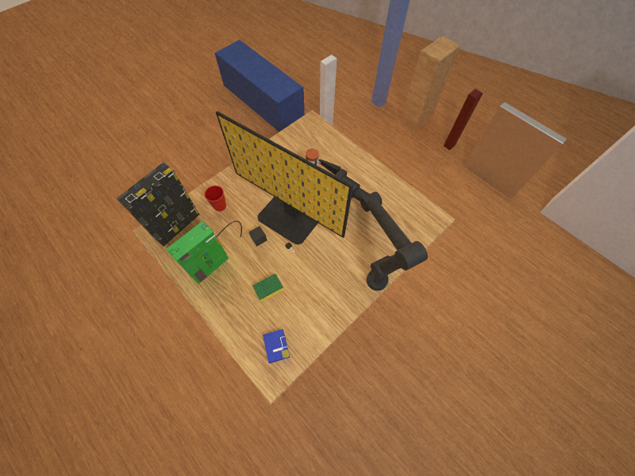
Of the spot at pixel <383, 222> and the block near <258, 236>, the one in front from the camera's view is the spot at pixel <383, 222>.
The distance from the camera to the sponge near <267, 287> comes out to 3.9 ft.
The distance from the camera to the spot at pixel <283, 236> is 4.3 ft.
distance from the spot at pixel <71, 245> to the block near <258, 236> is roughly 5.8 ft
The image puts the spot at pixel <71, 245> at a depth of 7.5 ft.
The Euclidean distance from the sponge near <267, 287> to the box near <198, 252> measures 0.9 ft.
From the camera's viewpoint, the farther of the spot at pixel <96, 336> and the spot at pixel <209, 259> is the spot at pixel <96, 336>.
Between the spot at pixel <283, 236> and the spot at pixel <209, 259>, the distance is 1.0 ft.
